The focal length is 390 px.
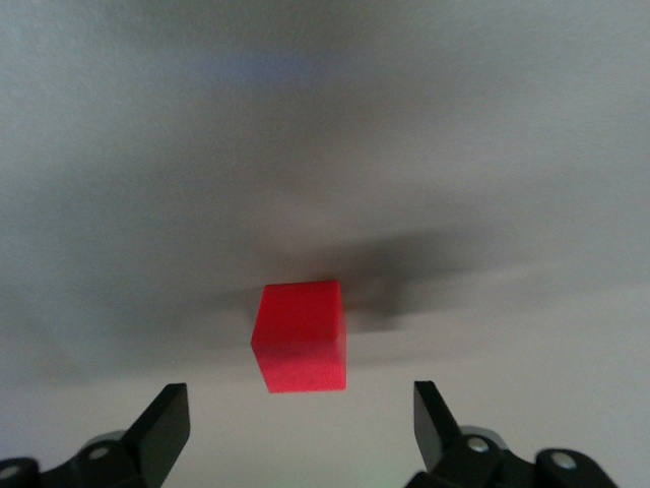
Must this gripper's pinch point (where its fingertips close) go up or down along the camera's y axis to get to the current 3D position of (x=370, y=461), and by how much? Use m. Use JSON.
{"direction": "down", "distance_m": 0.096}

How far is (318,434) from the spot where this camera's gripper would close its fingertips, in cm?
12.0

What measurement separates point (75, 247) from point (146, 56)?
9.6cm

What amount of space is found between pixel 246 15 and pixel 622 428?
306 millimetres

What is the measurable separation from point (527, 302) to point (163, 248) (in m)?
0.169

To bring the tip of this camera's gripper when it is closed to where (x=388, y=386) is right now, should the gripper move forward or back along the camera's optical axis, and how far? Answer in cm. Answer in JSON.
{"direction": "forward", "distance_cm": 6.4}

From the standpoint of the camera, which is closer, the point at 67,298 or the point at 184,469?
the point at 67,298

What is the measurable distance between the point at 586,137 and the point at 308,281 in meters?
0.122

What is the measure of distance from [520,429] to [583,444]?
49 mm

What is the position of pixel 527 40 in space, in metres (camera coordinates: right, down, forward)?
(0.061, -0.063, 0.119)

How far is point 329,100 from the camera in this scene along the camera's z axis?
0.434ft

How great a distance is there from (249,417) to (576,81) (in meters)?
0.247

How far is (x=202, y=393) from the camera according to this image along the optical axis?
9.47 inches

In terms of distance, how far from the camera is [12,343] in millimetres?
218

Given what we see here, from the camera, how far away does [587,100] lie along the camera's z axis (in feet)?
0.422

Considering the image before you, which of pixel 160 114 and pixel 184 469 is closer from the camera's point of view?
pixel 160 114

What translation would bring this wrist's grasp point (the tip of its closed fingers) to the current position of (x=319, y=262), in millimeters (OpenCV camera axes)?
(7, -52, 12)

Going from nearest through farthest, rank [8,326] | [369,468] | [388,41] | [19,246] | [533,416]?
[388,41]
[19,246]
[8,326]
[533,416]
[369,468]

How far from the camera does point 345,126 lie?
0.452 ft

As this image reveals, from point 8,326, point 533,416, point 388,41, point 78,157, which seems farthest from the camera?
point 533,416

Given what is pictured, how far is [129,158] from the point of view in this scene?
148 millimetres

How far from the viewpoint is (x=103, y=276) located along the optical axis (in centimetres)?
18.5

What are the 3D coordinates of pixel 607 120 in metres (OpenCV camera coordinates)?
(0.095, -0.042, 0.132)

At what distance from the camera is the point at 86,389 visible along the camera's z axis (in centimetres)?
24.3

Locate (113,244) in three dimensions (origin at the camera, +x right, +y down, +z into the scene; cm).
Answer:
(-9.5, 0.0, 17.3)

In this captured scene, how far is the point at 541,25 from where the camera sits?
0.382 ft

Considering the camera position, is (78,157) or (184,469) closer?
(78,157)
